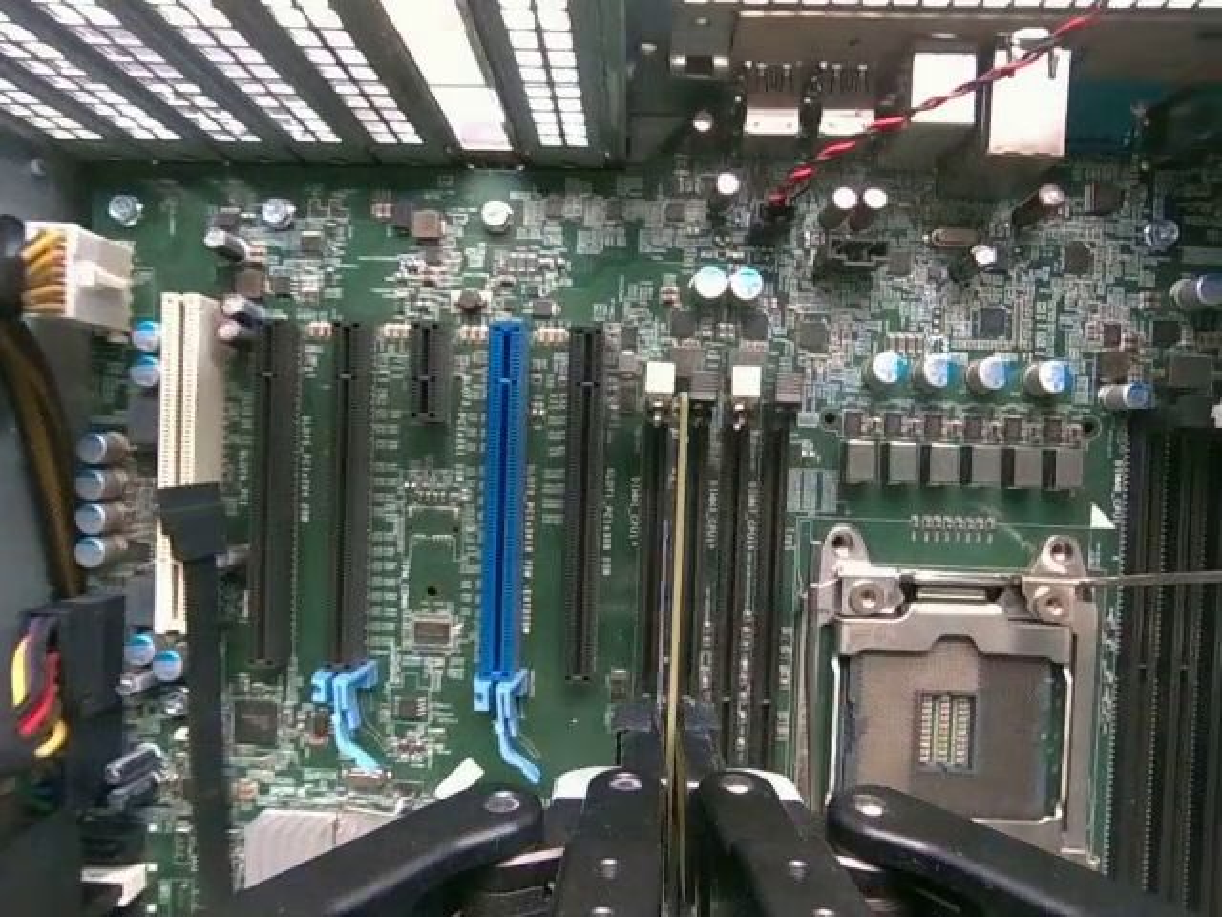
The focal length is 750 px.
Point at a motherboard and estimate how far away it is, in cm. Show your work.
Pixel: (569, 447)
Edge pixels: (92, 543), (1121, 523)
Size in the image = √((1121 - 92)² + (543 - 523)²) = 1029 px
Actual size ≈ 26.8 cm
Distance from the camera = focal length × actual size / size in the image = 750 × 26.8 / 1029 = 19.5 cm
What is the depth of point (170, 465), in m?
0.186
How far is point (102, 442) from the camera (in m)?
0.194
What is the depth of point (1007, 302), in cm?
19.3
